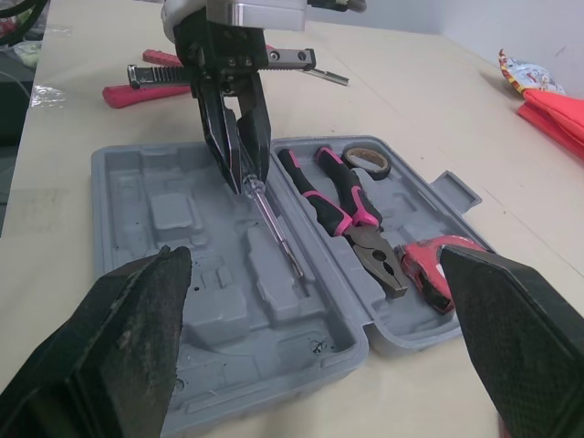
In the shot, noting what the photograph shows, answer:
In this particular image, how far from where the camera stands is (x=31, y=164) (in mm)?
255

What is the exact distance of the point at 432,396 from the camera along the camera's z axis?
18.1 centimetres

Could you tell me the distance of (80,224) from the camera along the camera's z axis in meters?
0.223

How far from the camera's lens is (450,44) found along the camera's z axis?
0.783m

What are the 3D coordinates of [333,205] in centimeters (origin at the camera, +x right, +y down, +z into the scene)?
(2.9, -1.1, 25.5)

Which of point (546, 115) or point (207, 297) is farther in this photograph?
point (546, 115)

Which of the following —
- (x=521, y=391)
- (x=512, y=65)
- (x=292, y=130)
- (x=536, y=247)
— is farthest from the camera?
(x=512, y=65)

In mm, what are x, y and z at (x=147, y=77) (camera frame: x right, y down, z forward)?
(-89, -88, 216)

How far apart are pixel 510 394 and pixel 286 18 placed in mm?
163

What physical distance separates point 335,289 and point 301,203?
7.5 centimetres

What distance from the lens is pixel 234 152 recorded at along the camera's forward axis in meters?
0.222

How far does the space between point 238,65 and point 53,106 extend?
0.693 feet

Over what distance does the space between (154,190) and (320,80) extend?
31.7 centimetres

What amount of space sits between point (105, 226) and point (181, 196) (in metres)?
0.049

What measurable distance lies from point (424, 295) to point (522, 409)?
0.525 feet

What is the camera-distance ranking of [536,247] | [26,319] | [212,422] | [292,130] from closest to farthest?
[212,422] → [26,319] → [536,247] → [292,130]

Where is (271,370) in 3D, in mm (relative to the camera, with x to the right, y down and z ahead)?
(-10, 70, 167)

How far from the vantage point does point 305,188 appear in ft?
0.868

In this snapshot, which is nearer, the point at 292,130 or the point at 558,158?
the point at 292,130

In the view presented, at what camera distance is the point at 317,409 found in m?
0.166

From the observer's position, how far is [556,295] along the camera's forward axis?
64 millimetres

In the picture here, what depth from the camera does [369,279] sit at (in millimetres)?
214

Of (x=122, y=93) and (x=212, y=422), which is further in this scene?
(x=122, y=93)
